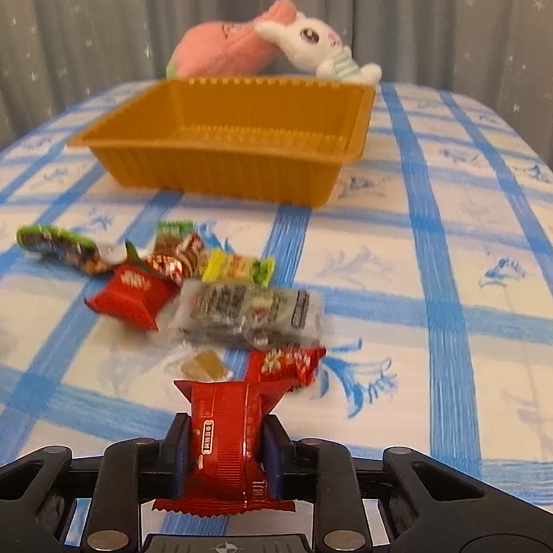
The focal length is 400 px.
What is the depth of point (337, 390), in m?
0.204
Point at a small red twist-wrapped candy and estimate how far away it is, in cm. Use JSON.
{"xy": [225, 481], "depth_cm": 11.6}
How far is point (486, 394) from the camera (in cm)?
18.8
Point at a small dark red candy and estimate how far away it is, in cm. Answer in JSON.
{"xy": [135, 293], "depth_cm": 23.2}
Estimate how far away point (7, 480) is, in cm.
7.2
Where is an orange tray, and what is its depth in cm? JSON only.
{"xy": [233, 121], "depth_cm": 45.1}
